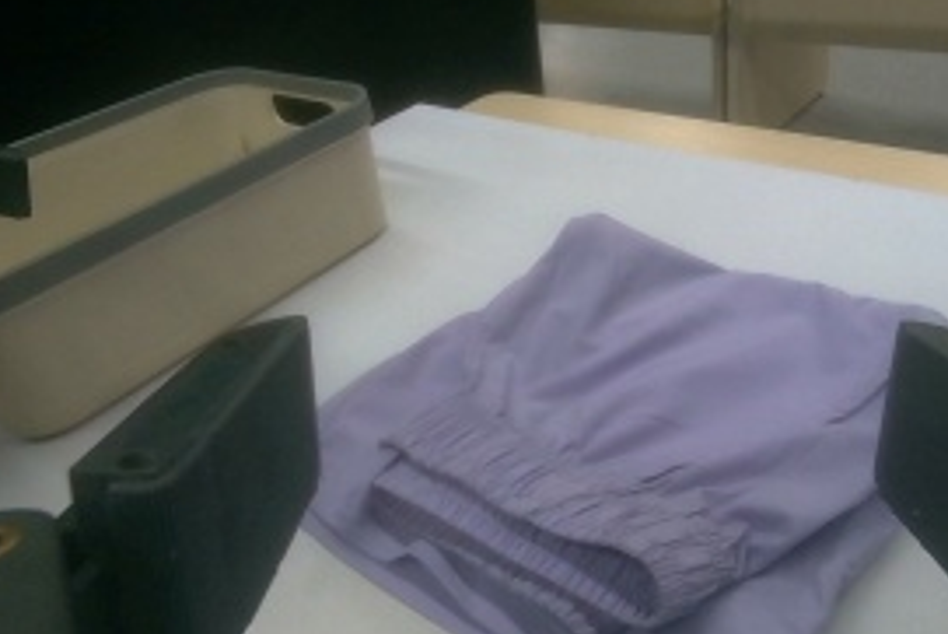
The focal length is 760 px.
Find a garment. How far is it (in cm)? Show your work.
Position in the image: (645, 415)
Endpoints: (334, 396), (879, 552)
Size in the image = √((879 - 334)² + (552 - 396)²) = 567 px
Physical size ≈ 22.2 cm
Depth = focal length × physical size / size in the image = 760 × 22.2 / 567 = 29.8 cm
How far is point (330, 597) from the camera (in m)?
0.27
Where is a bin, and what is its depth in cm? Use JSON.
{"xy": [138, 264], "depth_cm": 37.0}
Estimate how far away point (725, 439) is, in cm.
28.5
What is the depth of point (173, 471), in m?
0.06
